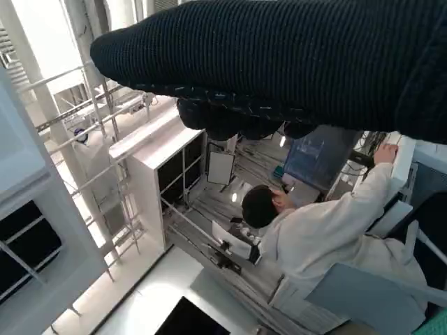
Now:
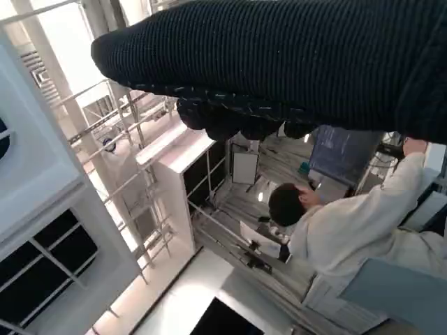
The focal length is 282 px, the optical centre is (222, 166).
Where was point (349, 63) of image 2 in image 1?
on the gripper
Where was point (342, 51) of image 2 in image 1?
on the gripper
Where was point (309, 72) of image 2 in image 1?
on the gripper
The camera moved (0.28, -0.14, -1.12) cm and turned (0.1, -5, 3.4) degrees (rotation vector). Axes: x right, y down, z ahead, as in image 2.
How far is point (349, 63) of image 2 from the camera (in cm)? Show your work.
Match in image 1: it moves with the camera, so can't triangulate
Estimated depth ≈ 5.9 cm
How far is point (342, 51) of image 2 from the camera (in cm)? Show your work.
Match in image 1: it moves with the camera, so can't triangulate
Estimated depth ≈ 5.9 cm
